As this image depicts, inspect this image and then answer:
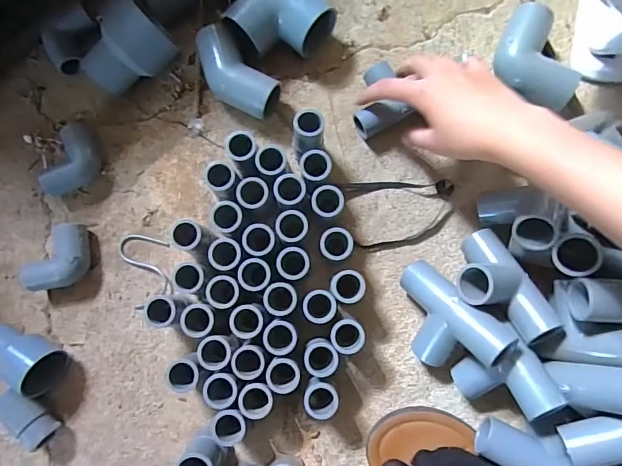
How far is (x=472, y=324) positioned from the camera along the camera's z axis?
34.1 cm

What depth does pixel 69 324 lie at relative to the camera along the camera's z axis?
416 mm

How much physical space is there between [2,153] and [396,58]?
425 mm

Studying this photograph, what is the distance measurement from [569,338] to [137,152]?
434 millimetres

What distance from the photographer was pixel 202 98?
1.454 feet

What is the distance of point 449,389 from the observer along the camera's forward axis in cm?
40.0

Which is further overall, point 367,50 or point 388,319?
point 367,50

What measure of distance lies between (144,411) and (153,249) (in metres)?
0.154

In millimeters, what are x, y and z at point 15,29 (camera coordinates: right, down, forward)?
(-312, -214, 449)

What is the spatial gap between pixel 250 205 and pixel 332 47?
202mm

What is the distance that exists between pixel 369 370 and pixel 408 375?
38 mm

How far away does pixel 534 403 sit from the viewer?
13.01 inches

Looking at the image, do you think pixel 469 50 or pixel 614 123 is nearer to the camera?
pixel 614 123

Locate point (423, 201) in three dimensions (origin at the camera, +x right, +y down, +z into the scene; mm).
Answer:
(112, -31, 422)

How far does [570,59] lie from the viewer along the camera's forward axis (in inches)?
17.58

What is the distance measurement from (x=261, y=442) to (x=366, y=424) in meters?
0.099

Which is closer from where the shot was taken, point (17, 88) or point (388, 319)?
point (388, 319)

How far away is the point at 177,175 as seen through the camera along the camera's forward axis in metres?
0.433

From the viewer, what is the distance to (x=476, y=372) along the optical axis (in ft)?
1.215

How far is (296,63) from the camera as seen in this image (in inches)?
17.58

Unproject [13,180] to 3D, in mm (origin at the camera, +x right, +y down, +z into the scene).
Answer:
(-308, -54, 439)
